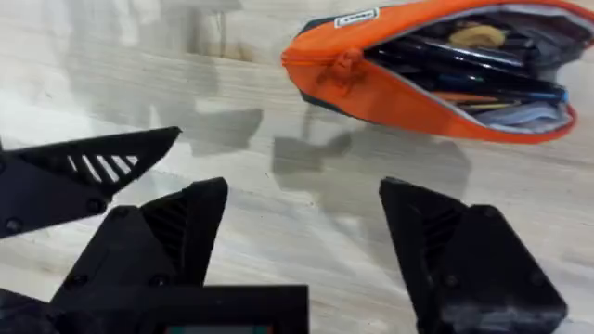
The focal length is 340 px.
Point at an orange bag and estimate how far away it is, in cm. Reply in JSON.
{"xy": [399, 88], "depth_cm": 24.0}
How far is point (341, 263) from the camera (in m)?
0.371
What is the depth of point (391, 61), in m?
0.295
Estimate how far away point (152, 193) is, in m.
0.402
